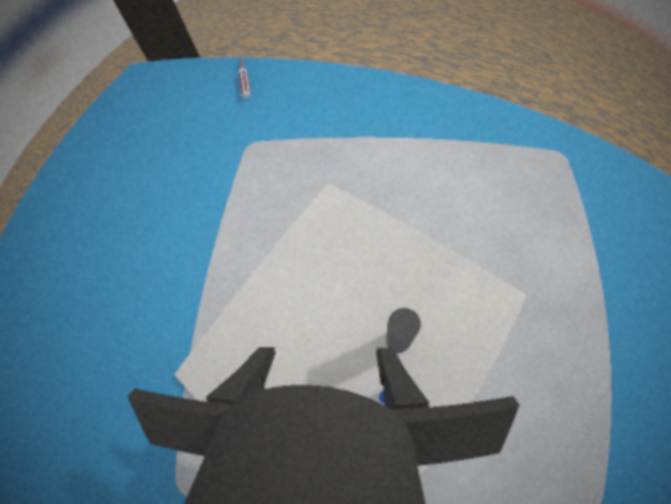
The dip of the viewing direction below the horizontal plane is 64°.
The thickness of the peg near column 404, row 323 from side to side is 17 millimetres.
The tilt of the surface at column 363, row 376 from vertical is 90°.
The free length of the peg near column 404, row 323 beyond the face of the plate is 58 millimetres.
